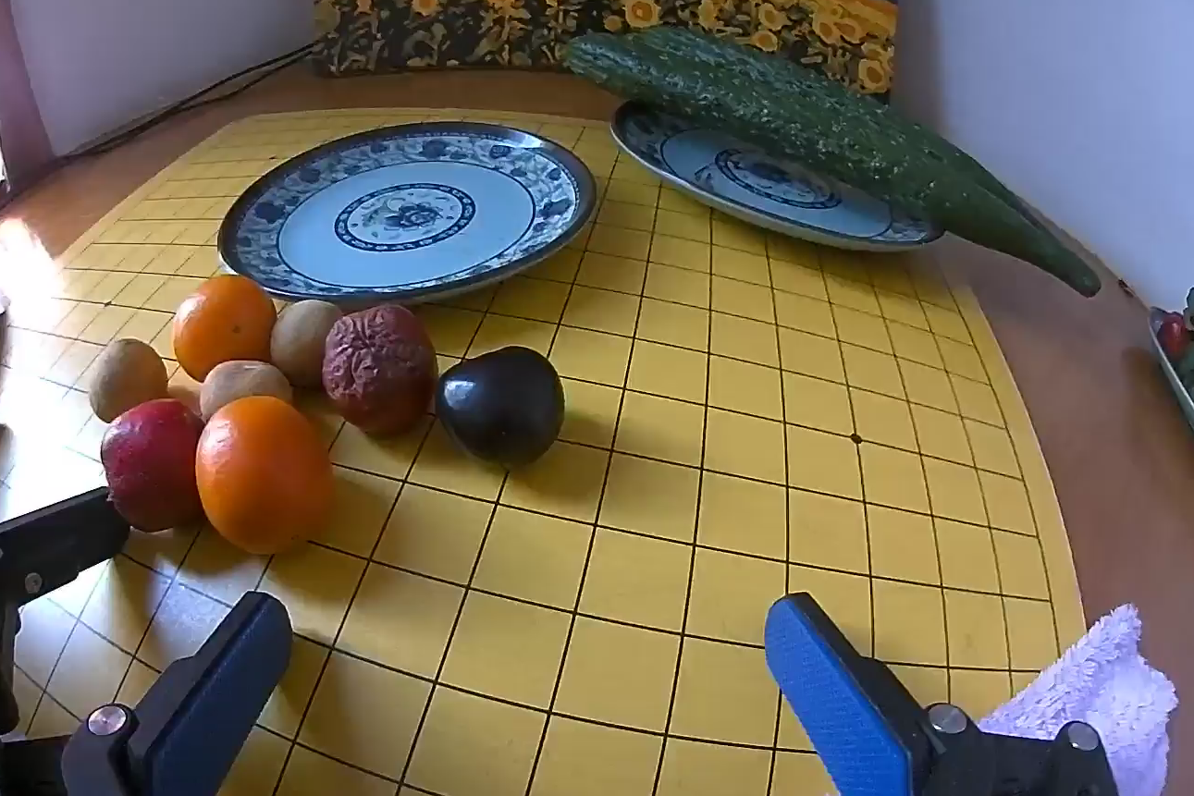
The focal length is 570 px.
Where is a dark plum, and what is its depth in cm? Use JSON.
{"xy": [500, 404], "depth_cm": 12.5}
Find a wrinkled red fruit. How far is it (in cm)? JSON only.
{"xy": [380, 367], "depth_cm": 12.8}
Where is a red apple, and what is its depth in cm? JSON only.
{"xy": [151, 464], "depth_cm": 10.8}
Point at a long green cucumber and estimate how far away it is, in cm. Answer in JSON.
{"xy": [805, 129], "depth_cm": 20.5}
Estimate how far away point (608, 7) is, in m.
0.346
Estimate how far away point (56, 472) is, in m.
0.135
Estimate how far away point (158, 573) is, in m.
0.117
